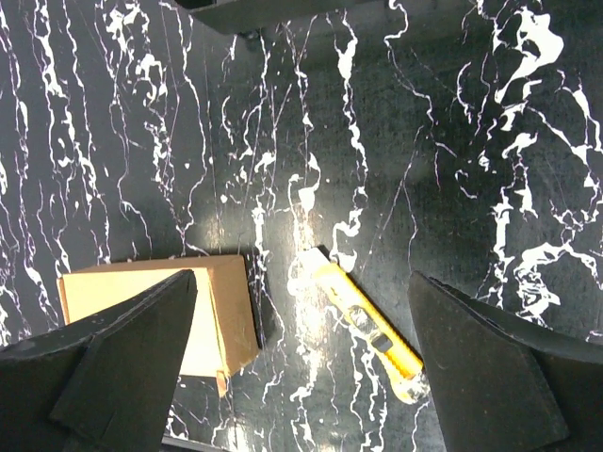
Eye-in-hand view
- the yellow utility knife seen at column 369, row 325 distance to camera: 29.1 cm
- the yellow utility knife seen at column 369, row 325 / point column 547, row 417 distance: 23.2 cm
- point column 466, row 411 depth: 9.5 cm
